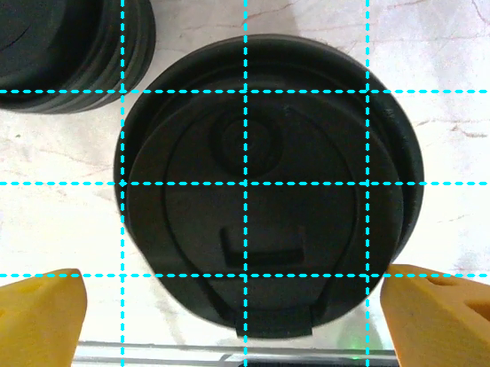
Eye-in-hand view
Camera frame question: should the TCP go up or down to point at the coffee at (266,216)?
Up

